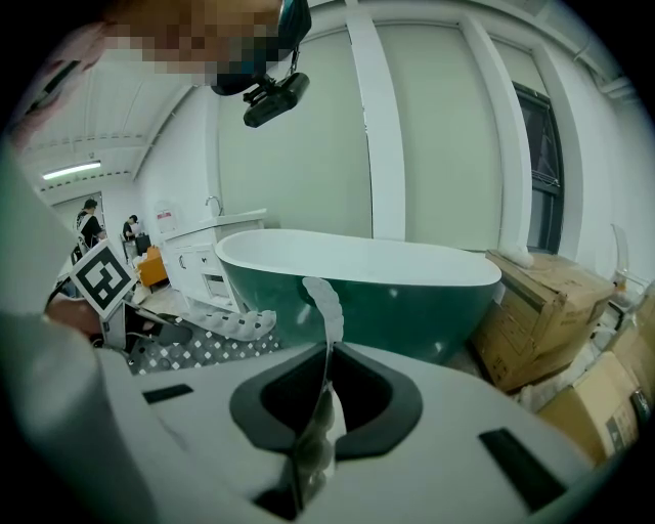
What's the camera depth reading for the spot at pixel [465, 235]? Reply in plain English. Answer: Estimated at 89.1 cm.
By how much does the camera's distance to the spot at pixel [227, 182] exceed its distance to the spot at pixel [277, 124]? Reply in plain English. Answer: That's about 32.8 cm.
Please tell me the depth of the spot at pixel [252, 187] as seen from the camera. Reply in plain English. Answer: Roughly 129.1 cm.
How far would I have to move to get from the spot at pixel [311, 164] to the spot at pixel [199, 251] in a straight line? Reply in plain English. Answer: ~104.5 cm
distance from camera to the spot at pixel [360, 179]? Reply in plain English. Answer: Looks like 102.3 cm.
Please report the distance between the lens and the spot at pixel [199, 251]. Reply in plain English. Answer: The camera is 87.2 cm from the spot at pixel [199, 251].
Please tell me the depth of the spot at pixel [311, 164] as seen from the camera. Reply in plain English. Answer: 108.0 cm, roughly.
